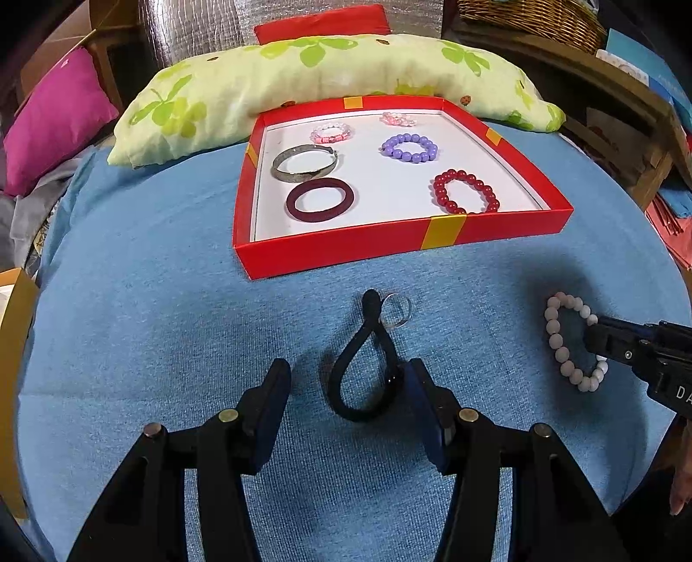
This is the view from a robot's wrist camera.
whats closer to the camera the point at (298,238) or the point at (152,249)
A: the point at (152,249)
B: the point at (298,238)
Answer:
B
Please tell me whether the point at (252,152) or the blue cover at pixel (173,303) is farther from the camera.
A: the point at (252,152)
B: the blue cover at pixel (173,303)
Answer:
A
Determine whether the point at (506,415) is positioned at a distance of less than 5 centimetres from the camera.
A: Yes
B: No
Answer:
B
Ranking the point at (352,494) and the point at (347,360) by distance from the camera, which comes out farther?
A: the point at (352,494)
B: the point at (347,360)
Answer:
B
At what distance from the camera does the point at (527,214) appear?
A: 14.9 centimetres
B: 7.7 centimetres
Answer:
A
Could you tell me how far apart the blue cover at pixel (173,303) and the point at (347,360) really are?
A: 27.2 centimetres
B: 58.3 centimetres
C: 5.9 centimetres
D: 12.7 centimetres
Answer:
D
